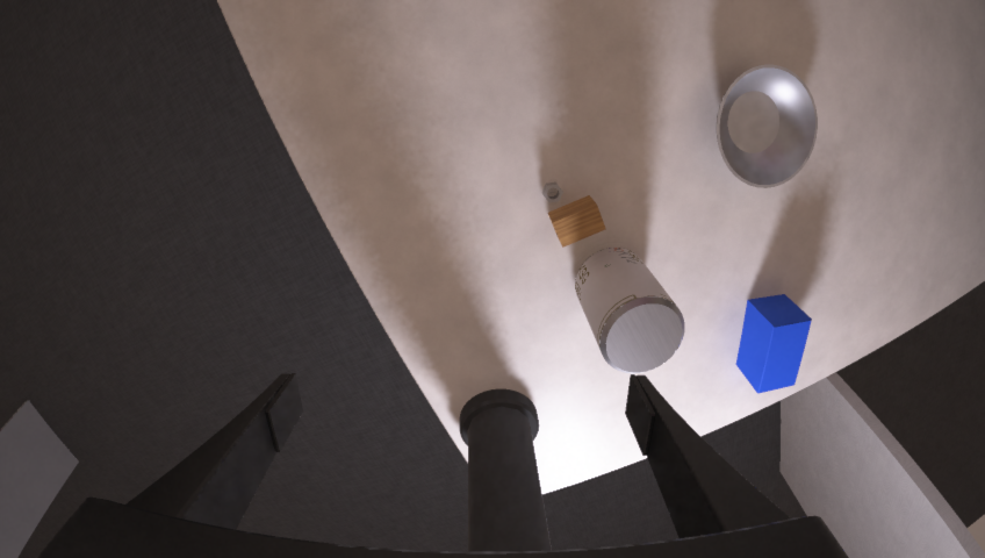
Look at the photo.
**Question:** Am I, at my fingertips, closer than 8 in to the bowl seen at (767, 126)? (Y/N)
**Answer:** N

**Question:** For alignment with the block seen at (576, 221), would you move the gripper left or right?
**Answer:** Right

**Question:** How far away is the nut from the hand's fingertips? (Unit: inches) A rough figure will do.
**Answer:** Approx. 12 in

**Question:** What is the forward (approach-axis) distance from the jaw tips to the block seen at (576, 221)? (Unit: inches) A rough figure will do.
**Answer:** Approx. 11 in

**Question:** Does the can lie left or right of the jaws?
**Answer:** Right

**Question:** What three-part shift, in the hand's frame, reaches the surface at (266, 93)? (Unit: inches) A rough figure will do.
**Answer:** 7 in to the left, then 5 in up, then 11 in forward

